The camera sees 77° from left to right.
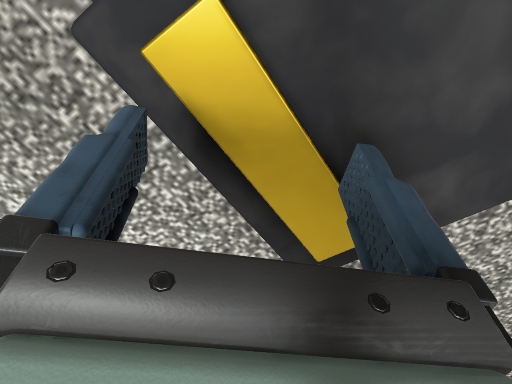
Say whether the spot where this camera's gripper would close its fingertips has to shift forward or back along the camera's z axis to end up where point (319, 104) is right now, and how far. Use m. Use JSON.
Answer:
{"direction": "forward", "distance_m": 0.042}

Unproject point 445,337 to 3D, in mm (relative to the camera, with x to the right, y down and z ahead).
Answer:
(36, 28, 62)

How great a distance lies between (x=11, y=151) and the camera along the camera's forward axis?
0.316m

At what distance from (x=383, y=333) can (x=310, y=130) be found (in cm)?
15.9

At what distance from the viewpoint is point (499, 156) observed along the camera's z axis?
214mm

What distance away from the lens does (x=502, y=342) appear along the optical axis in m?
0.064

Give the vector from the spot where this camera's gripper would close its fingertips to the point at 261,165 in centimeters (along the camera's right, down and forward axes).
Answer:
(0.6, 0.2, 5.7)

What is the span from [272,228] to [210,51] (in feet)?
0.462

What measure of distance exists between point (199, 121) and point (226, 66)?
0.036m

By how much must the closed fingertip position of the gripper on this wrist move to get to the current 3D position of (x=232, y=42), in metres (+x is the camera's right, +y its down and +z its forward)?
(-0.010, -0.057, 0.012)

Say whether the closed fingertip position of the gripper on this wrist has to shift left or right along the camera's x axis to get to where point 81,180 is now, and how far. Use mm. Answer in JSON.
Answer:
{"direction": "left", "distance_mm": 47}

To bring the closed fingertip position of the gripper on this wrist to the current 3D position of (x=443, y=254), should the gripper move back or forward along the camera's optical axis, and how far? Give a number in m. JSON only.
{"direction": "back", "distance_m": 0.056}

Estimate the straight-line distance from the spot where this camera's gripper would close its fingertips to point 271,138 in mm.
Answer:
48

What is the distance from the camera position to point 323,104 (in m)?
0.194

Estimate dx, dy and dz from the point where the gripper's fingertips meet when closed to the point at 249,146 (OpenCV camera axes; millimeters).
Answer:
(-2, -10, 48)

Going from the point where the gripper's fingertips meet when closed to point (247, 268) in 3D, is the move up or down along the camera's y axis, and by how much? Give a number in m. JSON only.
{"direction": "down", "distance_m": 0.034}

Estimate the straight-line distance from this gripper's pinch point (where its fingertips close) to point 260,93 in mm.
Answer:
46

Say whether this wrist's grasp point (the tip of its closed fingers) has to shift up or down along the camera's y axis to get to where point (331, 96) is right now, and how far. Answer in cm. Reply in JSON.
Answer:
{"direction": "up", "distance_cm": 3.8}

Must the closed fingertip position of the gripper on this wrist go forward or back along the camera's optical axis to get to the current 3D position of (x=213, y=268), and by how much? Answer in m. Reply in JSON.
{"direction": "back", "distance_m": 0.088}

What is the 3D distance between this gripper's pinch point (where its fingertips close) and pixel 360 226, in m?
0.059
